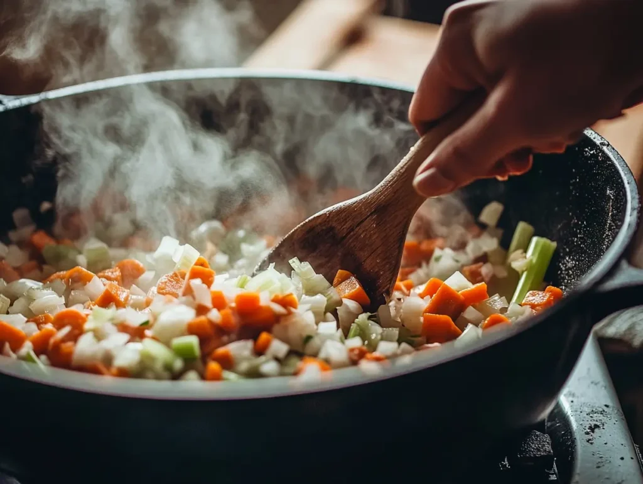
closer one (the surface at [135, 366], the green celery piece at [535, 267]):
The surface at [135, 366].
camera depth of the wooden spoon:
46.0 centimetres.
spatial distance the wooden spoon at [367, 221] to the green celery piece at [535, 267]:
9.4 centimetres.
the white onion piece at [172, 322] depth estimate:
38.2 centimetres.
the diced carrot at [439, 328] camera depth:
43.1 centimetres.
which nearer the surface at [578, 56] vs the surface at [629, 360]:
The surface at [578, 56].
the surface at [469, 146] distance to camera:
39.0 centimetres.
